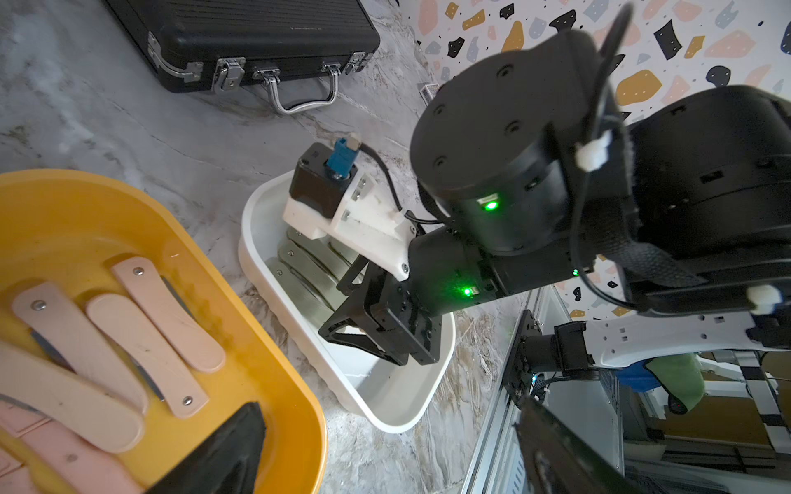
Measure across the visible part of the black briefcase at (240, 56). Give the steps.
Physical size ≈ 27.4 cm
Edges: (143, 56), (371, 56)
Apparent size = 371 − 143 = 228 px
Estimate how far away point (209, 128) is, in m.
0.270
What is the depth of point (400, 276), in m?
0.184
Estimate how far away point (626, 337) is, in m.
0.400
